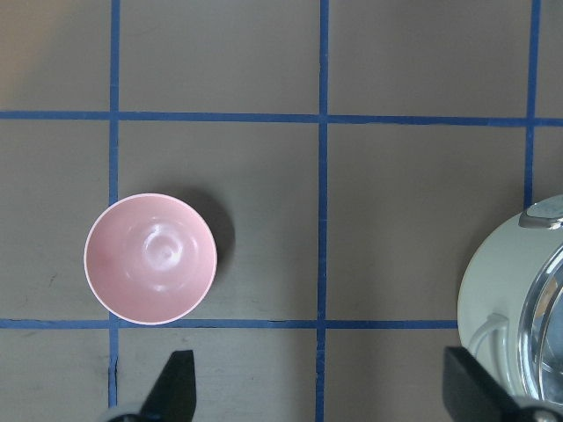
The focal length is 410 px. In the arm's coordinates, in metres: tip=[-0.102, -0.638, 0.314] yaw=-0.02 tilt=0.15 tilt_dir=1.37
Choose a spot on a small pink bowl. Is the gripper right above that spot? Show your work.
Small pink bowl: at (149, 250)
Going straight down, the gripper lands at: (290, 272)
Offset right in the picture ≈ -0.159 m
Offset up in the picture ≈ 0.029 m
Picture right, in the arm's axes = (cos(yaw), sin(yaw)) = (cos(-0.02), sin(-0.02)) = (1.000, -0.020)
Picture up, in the arm's axes = (-sin(yaw), cos(yaw)) = (0.020, 1.000)
Move = offset right × picture right + offset up × picture up = -0.159 × (1.000, -0.020) + 0.029 × (0.020, 1.000) = (-0.158, 0.032) m
Goal = tip + move = (-0.102, -0.638) + (-0.158, 0.032) = (-0.260, -0.606) m
Distance to move = √((-0.158)² + 0.032²) = 0.161 m
Lined up (within 0.02 m)? 0.161 ≥ 0.02, so no
